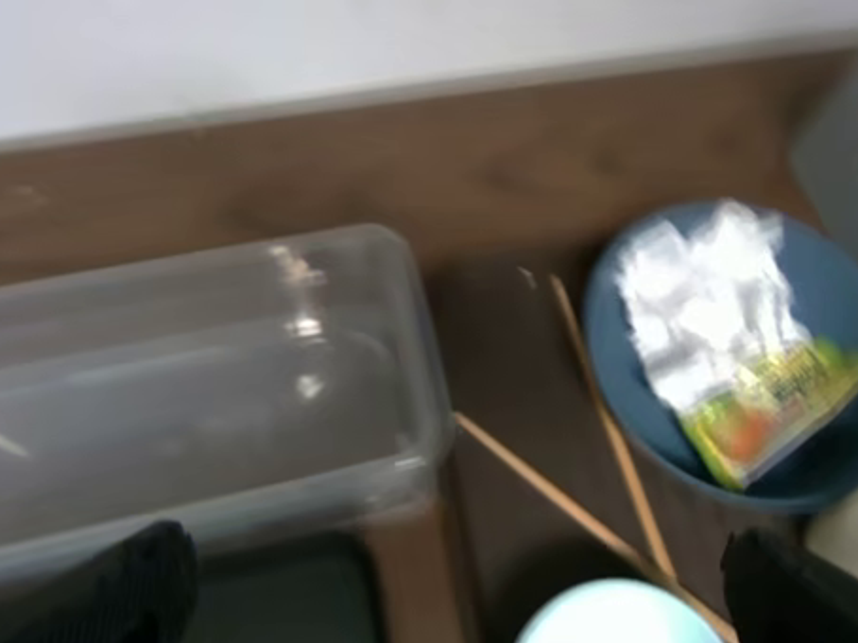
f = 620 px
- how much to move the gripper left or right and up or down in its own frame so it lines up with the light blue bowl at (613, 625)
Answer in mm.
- Right by 83 millimeters and down by 209 millimeters.
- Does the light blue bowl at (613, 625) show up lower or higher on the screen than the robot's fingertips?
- Lower.
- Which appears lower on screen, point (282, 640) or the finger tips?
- Point (282, 640).
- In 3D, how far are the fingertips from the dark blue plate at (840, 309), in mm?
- 408 millimeters.
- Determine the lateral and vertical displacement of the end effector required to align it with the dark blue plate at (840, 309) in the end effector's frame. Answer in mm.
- Right by 255 millimeters and down by 88 millimeters.
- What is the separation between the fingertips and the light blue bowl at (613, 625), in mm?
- 274 millimeters.
